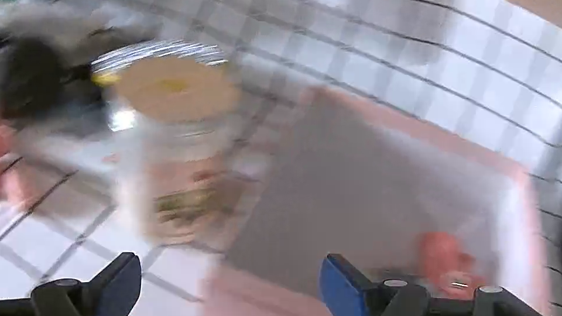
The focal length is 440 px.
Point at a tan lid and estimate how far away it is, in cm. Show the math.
Location: (172, 89)
Endpoints: (115, 90), (238, 90)
Size in the image = 238 - 115 = 123 px
Real size ~ 7.1 cm
Distance from the camera = focal length * real size / size in the image = 440 * 7.1 / 123 = 25.4 cm
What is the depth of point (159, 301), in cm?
24.8
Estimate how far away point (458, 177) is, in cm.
34.2
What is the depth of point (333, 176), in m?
0.348
